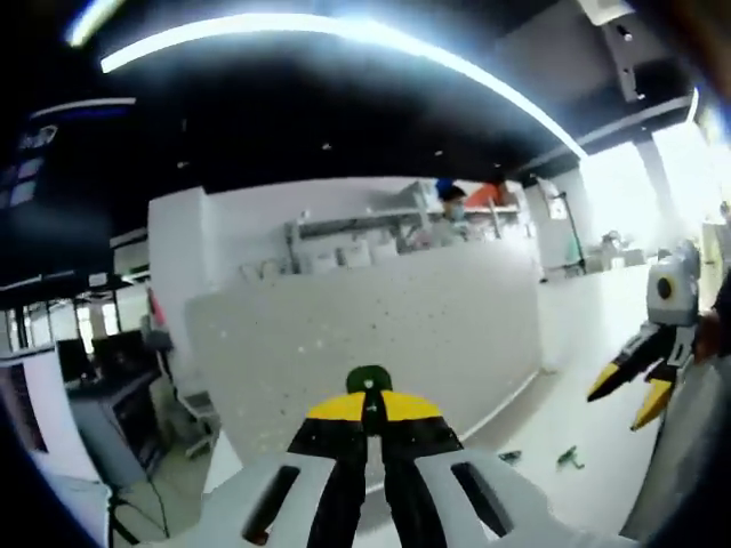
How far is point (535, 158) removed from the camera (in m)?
3.563

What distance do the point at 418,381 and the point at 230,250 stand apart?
103.84 inches

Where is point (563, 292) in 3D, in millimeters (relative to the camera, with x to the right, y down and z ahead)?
(1228, 89, 1169)

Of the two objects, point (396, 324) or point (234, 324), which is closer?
point (234, 324)

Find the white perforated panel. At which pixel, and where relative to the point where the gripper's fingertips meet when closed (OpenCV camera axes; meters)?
(377, 331), offset (0.014, 0.023, 0.207)

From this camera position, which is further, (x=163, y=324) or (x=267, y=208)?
(x=267, y=208)

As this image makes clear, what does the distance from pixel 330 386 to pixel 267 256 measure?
2.508m

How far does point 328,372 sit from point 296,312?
8.9 cm

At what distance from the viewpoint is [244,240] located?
245.3cm

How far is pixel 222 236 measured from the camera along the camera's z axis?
235.7 cm

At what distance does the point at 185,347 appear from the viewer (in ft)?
6.230

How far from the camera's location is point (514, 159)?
11.642 feet

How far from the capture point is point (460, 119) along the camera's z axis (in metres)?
2.431

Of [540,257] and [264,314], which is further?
[540,257]

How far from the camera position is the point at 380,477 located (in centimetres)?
30.2

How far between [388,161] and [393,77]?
1.306m

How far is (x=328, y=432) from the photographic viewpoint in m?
0.071

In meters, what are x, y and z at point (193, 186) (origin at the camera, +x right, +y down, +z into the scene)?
(-2.004, -1.053, 2.101)
